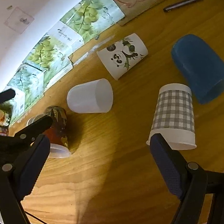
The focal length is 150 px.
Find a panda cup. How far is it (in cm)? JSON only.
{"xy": [122, 55], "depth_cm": 26.6}
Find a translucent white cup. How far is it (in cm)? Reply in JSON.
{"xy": [90, 95], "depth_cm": 28.2}
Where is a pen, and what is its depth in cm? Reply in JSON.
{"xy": [183, 3], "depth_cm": 26.4}
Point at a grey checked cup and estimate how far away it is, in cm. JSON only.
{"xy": [173, 116], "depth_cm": 17.0}
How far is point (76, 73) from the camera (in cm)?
42.2
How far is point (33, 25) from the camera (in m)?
0.381
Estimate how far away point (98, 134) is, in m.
0.307
